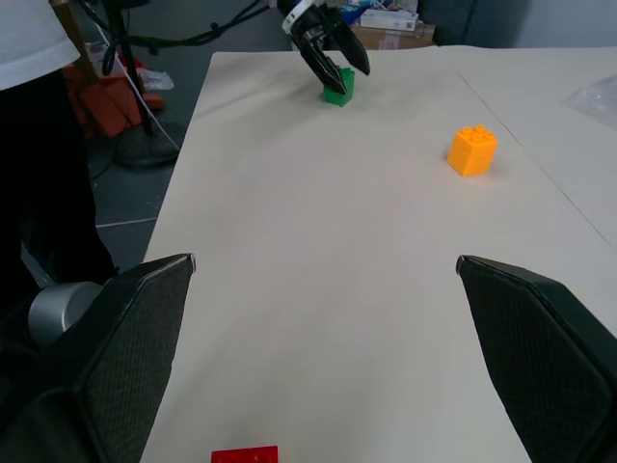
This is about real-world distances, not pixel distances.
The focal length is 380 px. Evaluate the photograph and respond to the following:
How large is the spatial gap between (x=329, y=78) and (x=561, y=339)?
0.47m

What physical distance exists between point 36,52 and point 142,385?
2.021ft

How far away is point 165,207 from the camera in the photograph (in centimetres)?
35.7

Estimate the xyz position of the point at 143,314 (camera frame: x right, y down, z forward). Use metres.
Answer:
(-0.030, 0.016, 0.070)

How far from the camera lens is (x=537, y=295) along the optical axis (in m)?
0.07

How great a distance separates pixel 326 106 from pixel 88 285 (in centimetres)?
36.0

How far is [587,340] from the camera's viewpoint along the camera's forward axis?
60 mm

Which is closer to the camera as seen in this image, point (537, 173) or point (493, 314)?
point (493, 314)

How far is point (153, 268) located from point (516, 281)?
75mm

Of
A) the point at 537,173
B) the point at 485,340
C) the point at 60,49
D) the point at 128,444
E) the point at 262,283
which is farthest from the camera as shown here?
the point at 60,49

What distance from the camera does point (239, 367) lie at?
0.24 metres

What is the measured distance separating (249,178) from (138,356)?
331mm

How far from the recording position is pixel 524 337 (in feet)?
0.24

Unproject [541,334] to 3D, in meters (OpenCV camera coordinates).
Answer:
(0.042, 0.018, 0.067)

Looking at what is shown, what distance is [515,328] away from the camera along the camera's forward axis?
2.96 inches

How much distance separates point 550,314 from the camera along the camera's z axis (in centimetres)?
6.6

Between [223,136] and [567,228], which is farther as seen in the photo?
[223,136]

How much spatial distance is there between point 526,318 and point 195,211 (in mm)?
317

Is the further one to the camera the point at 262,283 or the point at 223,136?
the point at 223,136

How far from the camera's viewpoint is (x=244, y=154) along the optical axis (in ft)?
1.39

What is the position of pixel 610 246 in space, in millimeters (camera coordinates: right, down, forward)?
(259, 13, 317)

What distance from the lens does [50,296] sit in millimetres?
382

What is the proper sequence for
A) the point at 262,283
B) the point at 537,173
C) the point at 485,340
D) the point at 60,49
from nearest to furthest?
the point at 485,340
the point at 262,283
the point at 537,173
the point at 60,49
